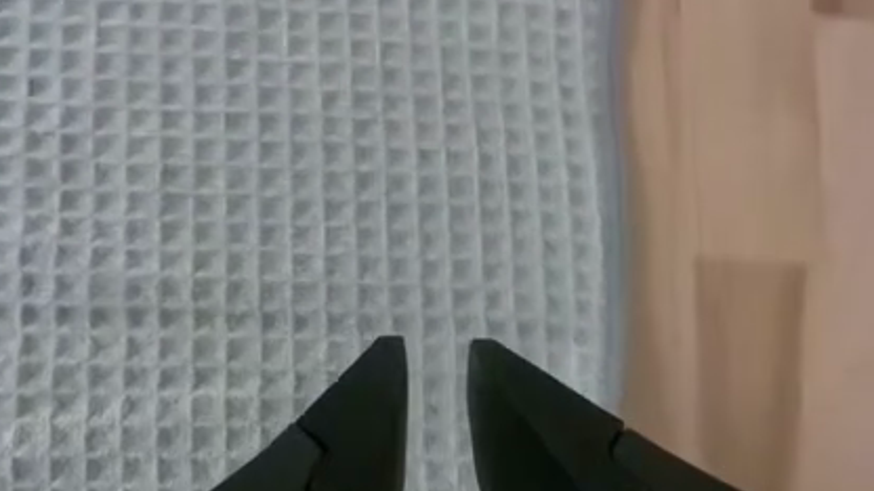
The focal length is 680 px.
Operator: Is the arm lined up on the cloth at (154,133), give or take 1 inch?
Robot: no
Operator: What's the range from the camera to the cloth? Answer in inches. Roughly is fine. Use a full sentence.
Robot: From the look of it, the cloth is 6 inches from the camera.
